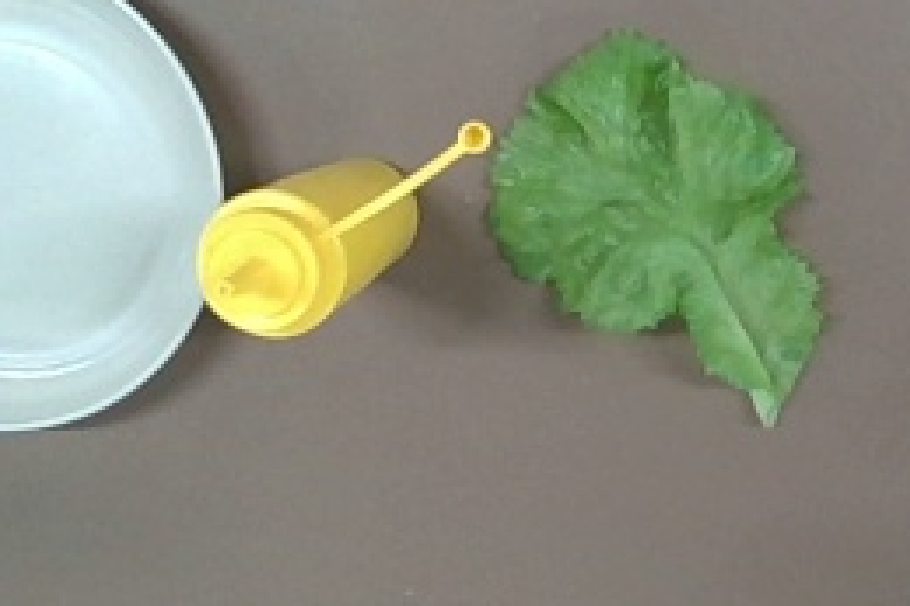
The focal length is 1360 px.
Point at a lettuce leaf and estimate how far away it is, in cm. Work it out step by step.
Position in the image: (645, 176)
Opposite edges: (516, 122), (818, 293)
Apparent size = sqrt((818 - 516)^2 + (293 - 122)^2) = 347 px
Actual size ≈ 14.2 cm
Depth = focal length * actual size / apparent size = 1360 * 14.2 / 347 = 55.7 cm
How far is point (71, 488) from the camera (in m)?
0.588
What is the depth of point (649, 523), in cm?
58.7
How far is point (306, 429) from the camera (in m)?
0.581
